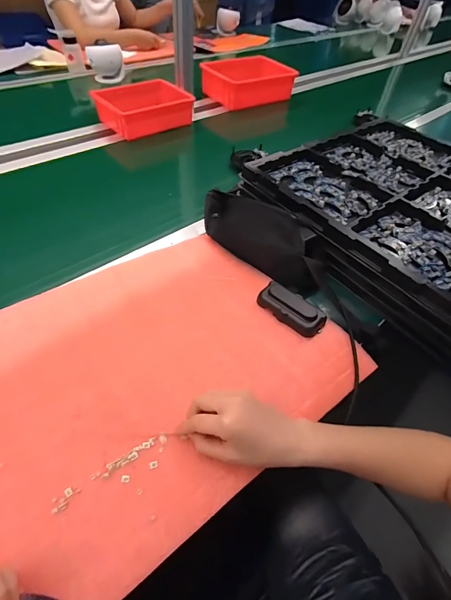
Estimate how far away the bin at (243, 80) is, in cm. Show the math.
Endpoints: (201, 87), (298, 76)
Physical size ≈ 34.1 cm
Size in the image = sqrt((298 - 201)^2 + (87 - 76)^2) = 98 px
Focal length ≈ 310 px
Depth = focal length * physical size / size in the image = 310 * 34.1 / 98 = 107.9 cm
